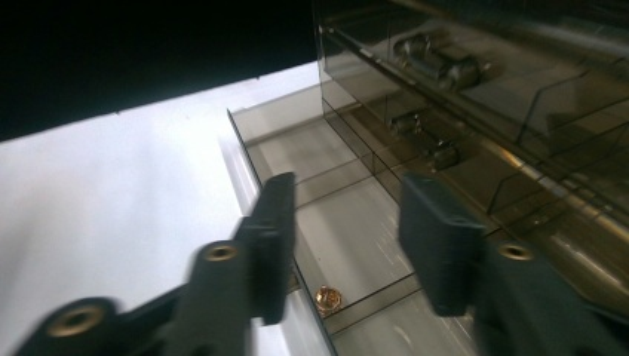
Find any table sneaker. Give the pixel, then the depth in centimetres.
I'd need a view that shows the table sneaker, and this one doesn't.
How far from the point at column 159, row 269 is the point at column 30, row 251 (centimetres)?
Approx. 8.3 cm.
